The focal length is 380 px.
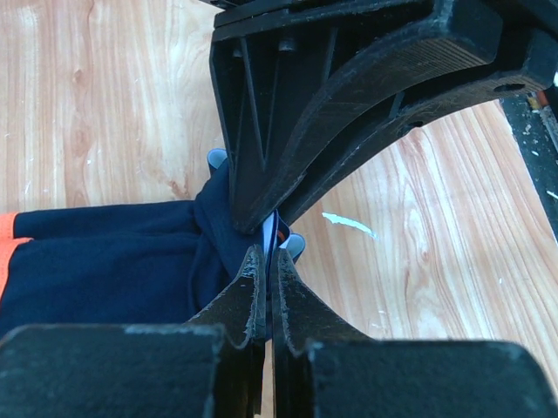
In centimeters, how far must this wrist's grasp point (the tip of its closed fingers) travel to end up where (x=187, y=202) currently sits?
7.7

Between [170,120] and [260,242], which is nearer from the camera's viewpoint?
[260,242]

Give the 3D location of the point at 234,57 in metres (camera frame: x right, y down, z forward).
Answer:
(-0.017, -0.059, 0.146)

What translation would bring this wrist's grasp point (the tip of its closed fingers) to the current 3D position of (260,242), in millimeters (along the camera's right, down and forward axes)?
(-4, -5, 7)

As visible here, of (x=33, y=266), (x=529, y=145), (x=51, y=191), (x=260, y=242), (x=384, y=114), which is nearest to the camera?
(x=384, y=114)

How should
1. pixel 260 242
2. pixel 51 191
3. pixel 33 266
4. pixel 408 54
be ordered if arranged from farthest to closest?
pixel 51 191
pixel 33 266
pixel 260 242
pixel 408 54

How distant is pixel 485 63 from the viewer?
0.09 m

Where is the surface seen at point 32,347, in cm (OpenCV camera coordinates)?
(-2.2, 1.2, 3.3)

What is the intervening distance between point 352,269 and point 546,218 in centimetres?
11.5

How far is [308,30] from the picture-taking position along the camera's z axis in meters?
0.11

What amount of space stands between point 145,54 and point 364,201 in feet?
0.57

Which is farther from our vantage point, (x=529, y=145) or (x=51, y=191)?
(x=529, y=145)

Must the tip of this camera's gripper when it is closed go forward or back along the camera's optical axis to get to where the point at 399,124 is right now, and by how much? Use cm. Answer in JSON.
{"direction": "back", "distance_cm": 2.3}

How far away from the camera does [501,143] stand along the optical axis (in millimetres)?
228

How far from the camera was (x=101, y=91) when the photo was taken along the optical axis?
0.801ft

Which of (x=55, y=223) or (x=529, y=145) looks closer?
(x=55, y=223)

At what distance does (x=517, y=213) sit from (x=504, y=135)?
4.9cm

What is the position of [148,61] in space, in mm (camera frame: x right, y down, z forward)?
(-87, -99, 250)

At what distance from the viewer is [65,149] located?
0.23m

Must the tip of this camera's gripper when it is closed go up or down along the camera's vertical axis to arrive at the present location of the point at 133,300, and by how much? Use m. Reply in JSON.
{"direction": "down", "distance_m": 0.027}

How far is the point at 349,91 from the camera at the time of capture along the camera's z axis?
100 millimetres

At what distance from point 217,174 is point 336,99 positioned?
0.315 feet

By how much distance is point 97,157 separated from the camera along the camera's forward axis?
23.1cm

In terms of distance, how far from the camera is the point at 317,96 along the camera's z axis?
0.345 ft

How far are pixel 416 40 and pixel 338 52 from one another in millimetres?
30

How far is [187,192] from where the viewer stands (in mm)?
224

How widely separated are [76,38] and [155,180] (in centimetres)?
12.4
